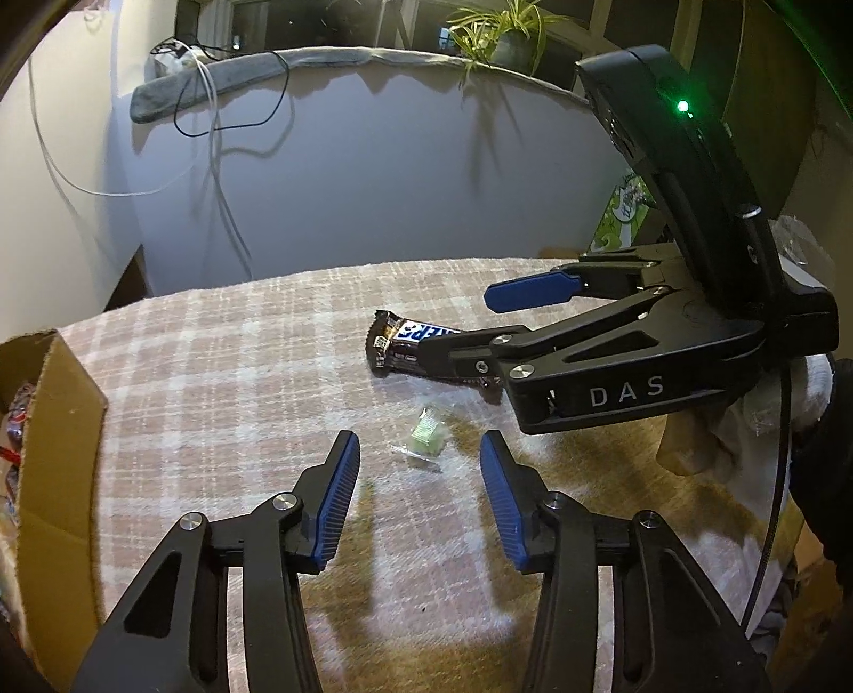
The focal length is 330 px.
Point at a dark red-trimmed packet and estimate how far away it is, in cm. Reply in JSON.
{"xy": [392, 343], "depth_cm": 18.0}
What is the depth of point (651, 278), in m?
0.099
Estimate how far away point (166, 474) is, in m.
0.122
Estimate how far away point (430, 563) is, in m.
0.122
